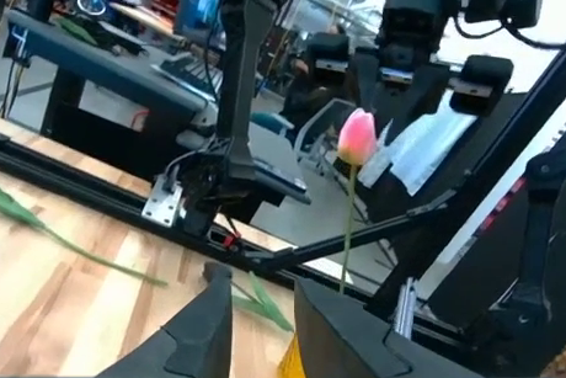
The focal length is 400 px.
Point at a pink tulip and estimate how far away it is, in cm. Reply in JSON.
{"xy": [357, 133], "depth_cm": 35.2}
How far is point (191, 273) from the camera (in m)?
0.58
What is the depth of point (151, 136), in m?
0.94
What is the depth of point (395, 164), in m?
4.24
